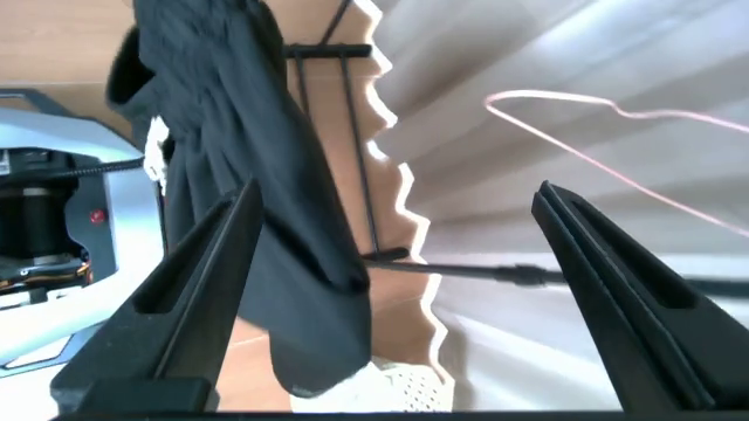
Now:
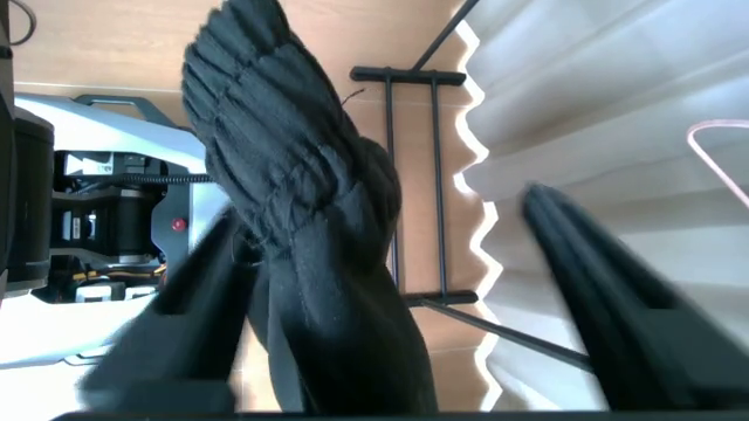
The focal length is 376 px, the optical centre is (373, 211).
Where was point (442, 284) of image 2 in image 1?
[375, 246]
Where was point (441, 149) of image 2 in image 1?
[357, 119]
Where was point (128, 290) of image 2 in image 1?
[50, 293]
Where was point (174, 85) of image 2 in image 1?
[68, 77]
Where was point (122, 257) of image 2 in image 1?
[37, 259]
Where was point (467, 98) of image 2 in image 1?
[375, 68]
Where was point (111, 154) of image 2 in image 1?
[5, 152]
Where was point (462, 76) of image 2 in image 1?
[368, 47]
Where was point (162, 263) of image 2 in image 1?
[84, 261]
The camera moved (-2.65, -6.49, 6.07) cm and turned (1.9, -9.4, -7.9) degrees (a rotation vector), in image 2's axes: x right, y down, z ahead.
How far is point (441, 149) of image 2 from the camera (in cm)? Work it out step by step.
In image 1: (357, 119)
Lens distortion: small
Corrected for the turn = (357, 119) rotated by (-1.9, 9.4, 7.9) degrees = (431, 134)
Parallax in y = 134 - 149 = -15 px
Pixels from centre = 134 - 211 = -77 px
Depth = (focal length * move down - pixels from centre * move ahead) / parallax = (376 * (-6.49) - (-77) * 6.07) / (-15) = (-2440.24 - (-467.39)) / (-15) = -1972.85 / (-15) = 131.5 cm
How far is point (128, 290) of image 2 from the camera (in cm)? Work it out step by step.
In image 1: (50, 293)
Lens distortion: too large to triangulate
Estimated depth ≈ 88.6 cm
